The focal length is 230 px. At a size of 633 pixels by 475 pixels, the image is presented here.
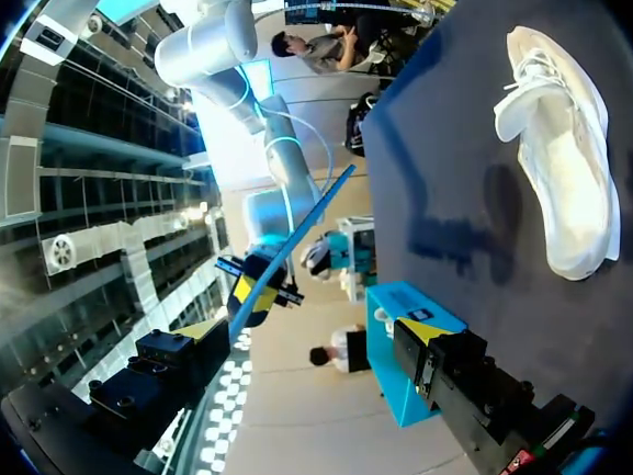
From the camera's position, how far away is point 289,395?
1.866 meters

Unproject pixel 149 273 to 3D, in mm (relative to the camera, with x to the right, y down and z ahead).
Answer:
(-3802, 847, 4272)

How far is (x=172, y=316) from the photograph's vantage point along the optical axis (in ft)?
15.737

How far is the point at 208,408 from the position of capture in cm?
449.3

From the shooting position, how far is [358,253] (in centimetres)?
209.2

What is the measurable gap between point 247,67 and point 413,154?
1509 mm

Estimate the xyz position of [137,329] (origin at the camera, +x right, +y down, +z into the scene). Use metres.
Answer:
(-3.801, 1.997, 3.578)

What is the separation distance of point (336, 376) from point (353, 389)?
0.881ft

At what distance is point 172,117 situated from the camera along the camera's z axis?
17.034 ft

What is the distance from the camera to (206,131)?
161.2cm

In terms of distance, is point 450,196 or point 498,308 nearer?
point 498,308

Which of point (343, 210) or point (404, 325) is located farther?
point (343, 210)

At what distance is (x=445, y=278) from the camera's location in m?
0.490

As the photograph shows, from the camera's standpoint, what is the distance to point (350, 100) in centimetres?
192.2

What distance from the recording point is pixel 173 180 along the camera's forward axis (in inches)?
221.27

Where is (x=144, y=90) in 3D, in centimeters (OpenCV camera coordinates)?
(-451.7, -385.9, 389.6)

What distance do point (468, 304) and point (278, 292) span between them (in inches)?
15.35

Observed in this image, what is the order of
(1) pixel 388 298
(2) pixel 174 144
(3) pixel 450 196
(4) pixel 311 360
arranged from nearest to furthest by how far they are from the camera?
(3) pixel 450 196, (1) pixel 388 298, (4) pixel 311 360, (2) pixel 174 144

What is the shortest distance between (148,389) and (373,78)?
2.344 m

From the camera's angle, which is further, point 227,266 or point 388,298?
point 388,298

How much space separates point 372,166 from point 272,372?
232.0 cm

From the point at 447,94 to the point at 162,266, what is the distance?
6.497m

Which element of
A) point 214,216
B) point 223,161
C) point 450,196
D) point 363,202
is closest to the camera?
point 450,196
